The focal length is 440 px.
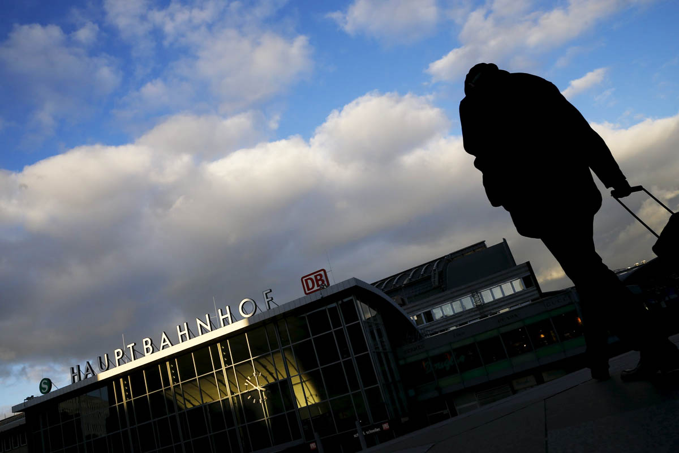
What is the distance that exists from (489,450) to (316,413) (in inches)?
1030

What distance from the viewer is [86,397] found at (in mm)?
33188

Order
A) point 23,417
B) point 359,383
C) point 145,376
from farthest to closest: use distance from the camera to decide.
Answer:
point 23,417
point 145,376
point 359,383

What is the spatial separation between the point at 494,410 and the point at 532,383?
93.2 feet

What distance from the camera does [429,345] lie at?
32156 mm

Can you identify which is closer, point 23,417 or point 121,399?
point 121,399

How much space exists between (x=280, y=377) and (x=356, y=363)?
16.7 feet

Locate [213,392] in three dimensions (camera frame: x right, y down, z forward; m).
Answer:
(-8.47, 11.12, 29.22)

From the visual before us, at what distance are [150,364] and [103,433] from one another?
6.19 metres

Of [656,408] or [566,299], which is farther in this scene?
[566,299]

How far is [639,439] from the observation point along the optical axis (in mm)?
1600

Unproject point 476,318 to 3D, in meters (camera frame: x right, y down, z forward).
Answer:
(15.48, 10.41, 49.44)

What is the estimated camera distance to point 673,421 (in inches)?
65.1

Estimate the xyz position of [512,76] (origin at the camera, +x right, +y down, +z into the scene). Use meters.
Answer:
(1.51, -1.31, 3.81)

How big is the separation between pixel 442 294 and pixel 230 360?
3074cm

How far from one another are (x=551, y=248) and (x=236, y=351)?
28.4 m

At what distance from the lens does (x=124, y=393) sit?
31891mm

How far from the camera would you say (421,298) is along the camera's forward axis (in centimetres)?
5775

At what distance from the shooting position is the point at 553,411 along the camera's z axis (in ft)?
9.09

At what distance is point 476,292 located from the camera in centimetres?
5038

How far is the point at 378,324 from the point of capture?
99.8 ft

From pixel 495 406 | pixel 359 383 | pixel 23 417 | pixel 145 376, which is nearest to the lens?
pixel 495 406
